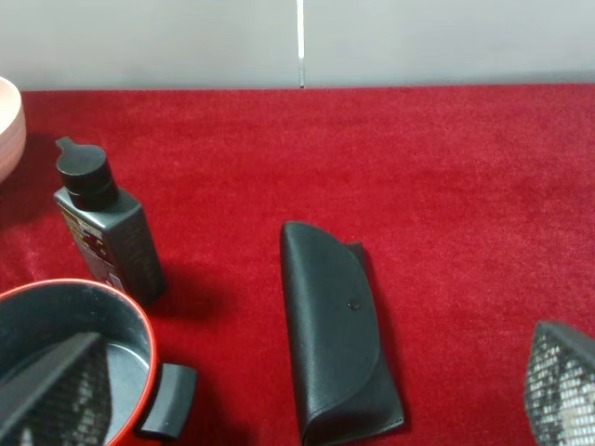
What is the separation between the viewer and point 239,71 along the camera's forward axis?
688 mm

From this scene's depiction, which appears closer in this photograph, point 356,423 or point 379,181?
point 356,423

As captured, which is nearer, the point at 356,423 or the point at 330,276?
the point at 356,423

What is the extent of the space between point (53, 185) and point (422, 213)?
35.7 centimetres

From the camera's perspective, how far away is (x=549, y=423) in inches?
4.40

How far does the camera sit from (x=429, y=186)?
1.805 feet

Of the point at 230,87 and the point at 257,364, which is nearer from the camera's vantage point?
the point at 257,364

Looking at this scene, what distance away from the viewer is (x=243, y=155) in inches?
23.11

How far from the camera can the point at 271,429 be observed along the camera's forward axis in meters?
0.39

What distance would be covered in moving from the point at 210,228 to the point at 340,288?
15.1cm

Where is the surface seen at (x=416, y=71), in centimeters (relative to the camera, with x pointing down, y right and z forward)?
(-18.7, 14.3, 69.3)

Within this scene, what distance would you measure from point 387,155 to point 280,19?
20.4 cm

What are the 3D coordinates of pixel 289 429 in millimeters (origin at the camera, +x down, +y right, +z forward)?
(140, -7, 387)

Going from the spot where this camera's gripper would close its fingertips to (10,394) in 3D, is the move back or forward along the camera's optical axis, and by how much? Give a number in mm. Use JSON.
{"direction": "back", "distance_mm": 29}

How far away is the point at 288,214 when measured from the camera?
52.7 centimetres

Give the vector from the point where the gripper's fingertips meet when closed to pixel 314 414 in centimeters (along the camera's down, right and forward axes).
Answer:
(8.9, 0.7, 23.4)

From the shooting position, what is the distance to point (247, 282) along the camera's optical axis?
47.3 cm

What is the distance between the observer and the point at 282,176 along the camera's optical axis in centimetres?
56.4

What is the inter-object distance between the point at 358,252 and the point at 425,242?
0.07 metres

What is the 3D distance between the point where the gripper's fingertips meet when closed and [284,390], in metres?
0.30

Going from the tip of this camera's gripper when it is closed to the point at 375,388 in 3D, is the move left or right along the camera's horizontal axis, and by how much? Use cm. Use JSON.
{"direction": "right", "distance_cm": 4.8}

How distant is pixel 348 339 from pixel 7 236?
12.79 inches

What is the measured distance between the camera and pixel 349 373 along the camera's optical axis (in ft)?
1.23

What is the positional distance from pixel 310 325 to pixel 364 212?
0.530ft

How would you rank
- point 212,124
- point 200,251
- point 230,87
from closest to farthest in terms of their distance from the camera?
point 200,251 < point 212,124 < point 230,87

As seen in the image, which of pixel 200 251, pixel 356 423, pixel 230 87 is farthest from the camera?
pixel 230 87

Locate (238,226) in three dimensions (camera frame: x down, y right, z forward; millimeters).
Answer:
(2, -56, 518)
